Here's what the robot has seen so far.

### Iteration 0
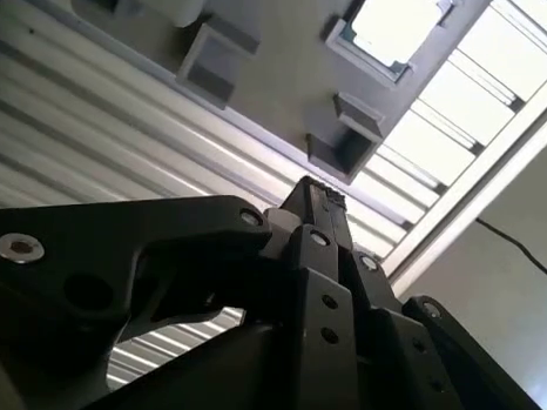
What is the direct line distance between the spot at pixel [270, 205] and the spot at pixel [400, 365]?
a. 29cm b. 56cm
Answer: a. 29cm
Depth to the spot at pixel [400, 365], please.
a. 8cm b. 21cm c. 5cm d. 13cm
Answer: a. 8cm

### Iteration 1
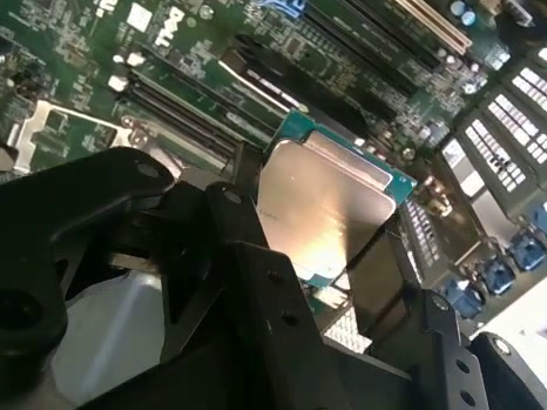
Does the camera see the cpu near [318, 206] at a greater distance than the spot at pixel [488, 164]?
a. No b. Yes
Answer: a. No
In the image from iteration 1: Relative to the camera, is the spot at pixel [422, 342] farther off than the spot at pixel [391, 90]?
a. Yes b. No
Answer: b. No
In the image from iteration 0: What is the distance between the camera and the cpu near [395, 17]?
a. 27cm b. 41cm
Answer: a. 27cm
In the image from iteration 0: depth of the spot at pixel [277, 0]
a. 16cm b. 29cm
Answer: b. 29cm
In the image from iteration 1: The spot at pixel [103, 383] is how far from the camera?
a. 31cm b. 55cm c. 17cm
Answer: a. 31cm
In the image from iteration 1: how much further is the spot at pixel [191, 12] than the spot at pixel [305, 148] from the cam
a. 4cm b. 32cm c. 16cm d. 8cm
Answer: c. 16cm
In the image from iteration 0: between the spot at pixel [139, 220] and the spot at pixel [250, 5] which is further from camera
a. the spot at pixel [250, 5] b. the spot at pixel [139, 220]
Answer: a. the spot at pixel [250, 5]
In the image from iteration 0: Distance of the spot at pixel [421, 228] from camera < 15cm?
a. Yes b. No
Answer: b. No
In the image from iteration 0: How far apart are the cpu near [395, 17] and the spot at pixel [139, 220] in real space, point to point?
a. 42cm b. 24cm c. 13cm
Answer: b. 24cm
